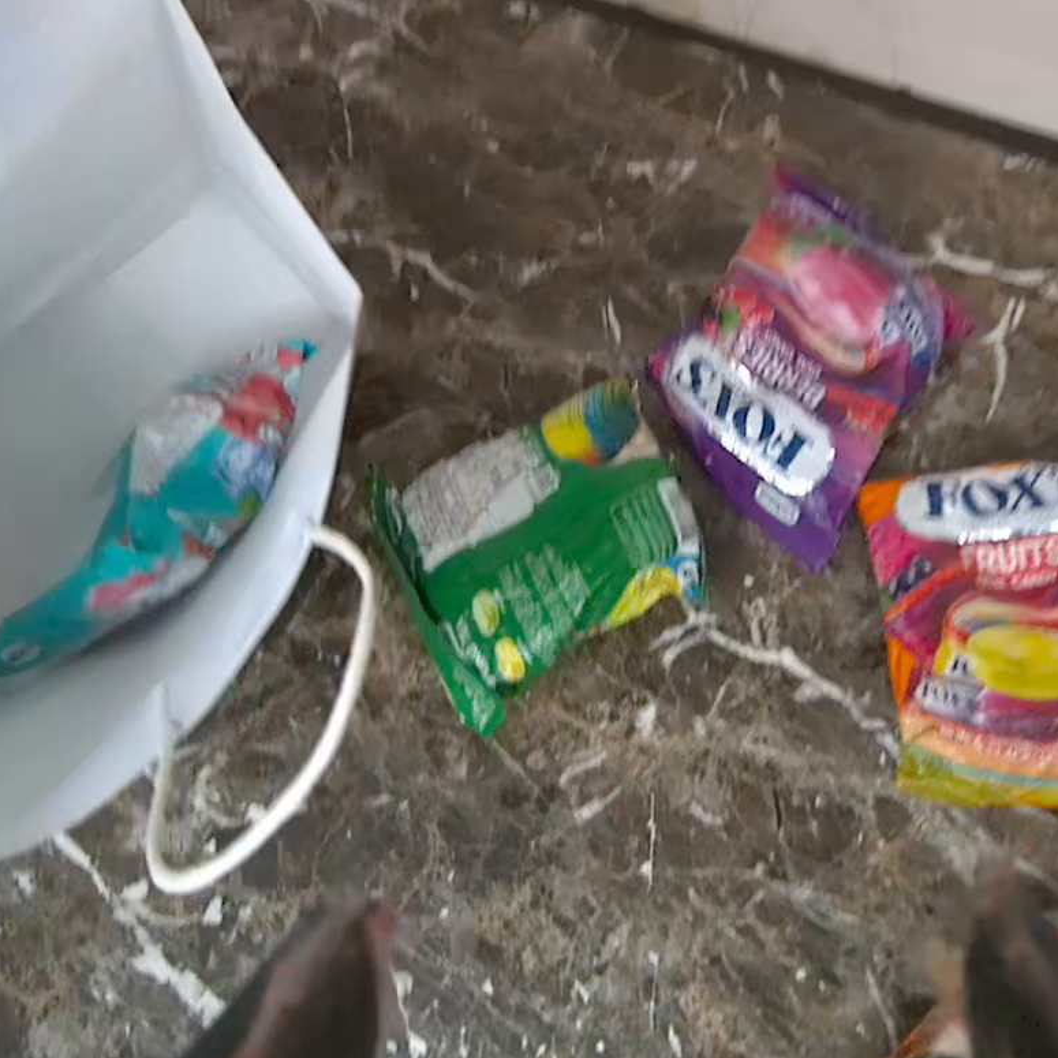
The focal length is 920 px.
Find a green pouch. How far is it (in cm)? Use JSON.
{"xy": [544, 552], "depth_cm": 41.5}
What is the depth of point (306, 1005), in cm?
7.6
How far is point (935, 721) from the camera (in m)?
0.384
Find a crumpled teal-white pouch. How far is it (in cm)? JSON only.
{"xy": [167, 503], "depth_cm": 31.5}
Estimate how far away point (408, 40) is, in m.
0.615
